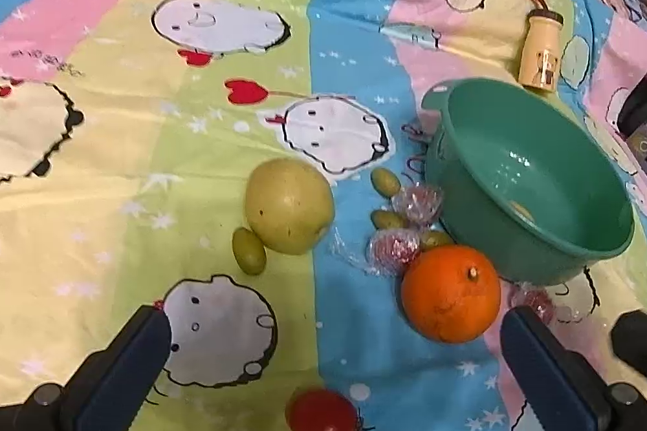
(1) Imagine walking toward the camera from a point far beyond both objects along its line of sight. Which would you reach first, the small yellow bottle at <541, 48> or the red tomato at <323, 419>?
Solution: the small yellow bottle
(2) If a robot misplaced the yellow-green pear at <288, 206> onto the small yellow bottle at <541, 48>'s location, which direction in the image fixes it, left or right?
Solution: left
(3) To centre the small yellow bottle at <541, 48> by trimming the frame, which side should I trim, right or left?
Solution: left
